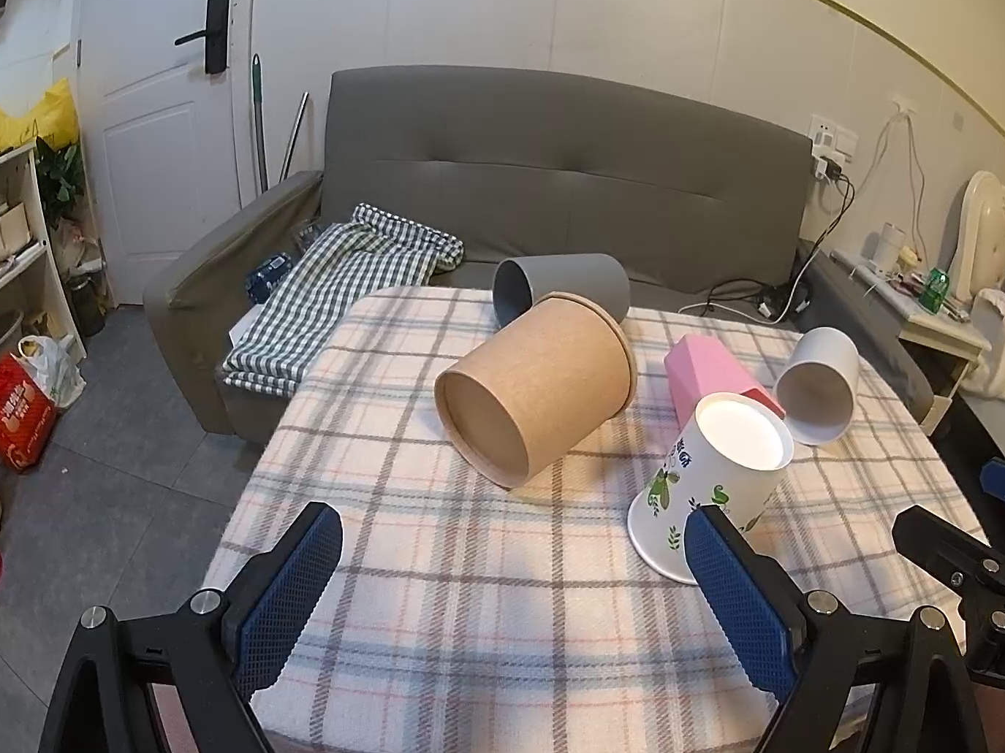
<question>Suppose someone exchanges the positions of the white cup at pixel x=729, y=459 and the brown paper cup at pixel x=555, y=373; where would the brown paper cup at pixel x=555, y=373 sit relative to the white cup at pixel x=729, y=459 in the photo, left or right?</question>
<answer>right</answer>
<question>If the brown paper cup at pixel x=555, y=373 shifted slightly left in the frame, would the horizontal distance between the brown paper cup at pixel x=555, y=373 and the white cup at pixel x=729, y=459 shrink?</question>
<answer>no</answer>
